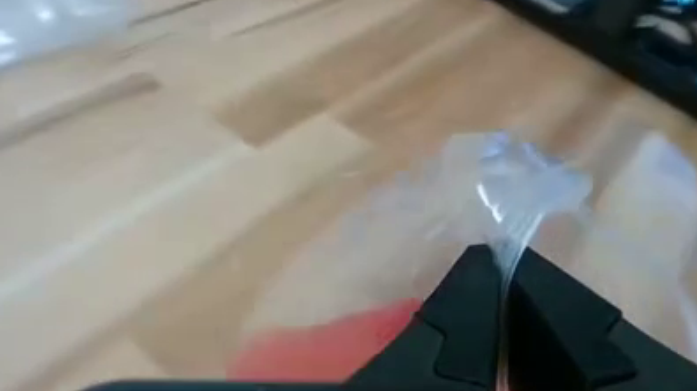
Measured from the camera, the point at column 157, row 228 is 278 millimeters away.
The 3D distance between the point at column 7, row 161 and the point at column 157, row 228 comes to 79 millimeters.
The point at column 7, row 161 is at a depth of 290 millimeters.
